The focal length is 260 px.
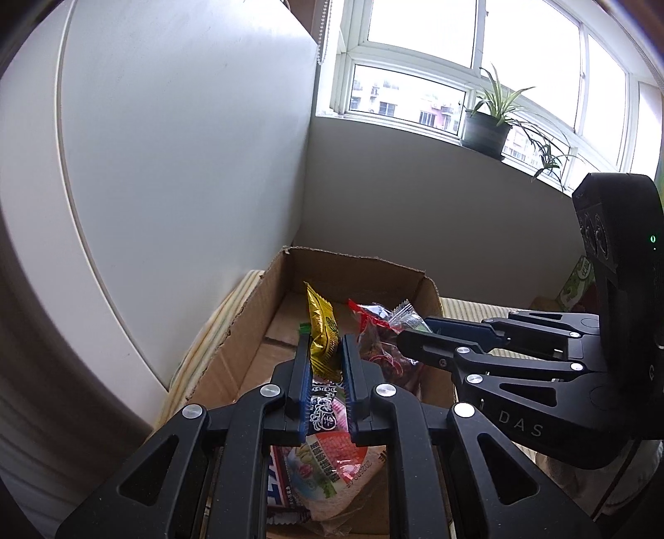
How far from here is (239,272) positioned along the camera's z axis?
1.083 feet

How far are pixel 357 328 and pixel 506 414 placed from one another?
21.0 cm

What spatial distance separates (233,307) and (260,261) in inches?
6.01

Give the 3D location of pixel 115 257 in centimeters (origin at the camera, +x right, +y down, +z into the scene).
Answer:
(-12.1, -1.0, 10.9)

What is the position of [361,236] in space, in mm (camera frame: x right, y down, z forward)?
(100, -116, 740)

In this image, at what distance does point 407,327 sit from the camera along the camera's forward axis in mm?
164

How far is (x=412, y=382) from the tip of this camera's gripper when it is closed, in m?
0.11

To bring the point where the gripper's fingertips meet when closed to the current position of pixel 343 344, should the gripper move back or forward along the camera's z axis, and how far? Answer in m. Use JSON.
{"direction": "back", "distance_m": 0.021}

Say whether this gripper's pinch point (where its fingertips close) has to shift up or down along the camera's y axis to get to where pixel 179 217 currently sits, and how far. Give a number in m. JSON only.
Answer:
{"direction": "up", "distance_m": 0.080}

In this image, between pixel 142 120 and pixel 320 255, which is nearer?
pixel 142 120

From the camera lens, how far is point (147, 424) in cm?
12.9

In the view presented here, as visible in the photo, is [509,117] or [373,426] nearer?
[373,426]

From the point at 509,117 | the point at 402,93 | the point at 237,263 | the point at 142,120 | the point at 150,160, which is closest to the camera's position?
the point at 142,120

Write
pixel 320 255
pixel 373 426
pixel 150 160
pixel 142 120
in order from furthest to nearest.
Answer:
1. pixel 320 255
2. pixel 150 160
3. pixel 142 120
4. pixel 373 426

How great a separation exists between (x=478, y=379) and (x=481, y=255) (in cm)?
78.2

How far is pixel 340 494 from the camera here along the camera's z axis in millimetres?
95

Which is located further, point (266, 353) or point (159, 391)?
point (266, 353)

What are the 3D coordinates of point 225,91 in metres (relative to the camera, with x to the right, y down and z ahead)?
(-0.094, -0.170, 0.177)

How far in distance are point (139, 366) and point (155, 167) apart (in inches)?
5.24

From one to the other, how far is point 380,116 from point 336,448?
142.4 cm

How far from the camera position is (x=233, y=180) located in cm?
25.5

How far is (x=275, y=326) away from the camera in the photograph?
0.26 meters

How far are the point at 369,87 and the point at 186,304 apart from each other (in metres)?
1.39

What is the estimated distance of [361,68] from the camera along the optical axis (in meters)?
1.00

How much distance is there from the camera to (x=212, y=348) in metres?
0.23

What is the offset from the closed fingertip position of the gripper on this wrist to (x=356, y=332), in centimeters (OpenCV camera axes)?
(3.1, 2.6, 13.5)

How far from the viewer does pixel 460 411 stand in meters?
0.06
